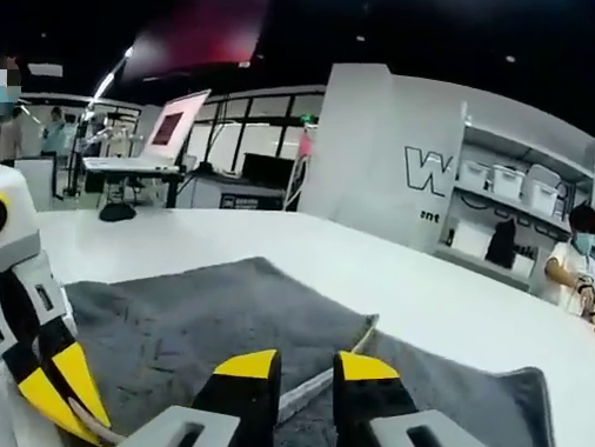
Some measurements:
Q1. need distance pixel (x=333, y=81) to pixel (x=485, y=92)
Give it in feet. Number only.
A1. 6

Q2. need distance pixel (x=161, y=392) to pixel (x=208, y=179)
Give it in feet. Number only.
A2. 8

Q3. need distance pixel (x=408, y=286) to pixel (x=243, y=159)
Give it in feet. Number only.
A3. 13

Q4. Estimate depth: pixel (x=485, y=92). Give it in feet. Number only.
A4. 6

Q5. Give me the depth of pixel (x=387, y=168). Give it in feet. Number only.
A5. 9

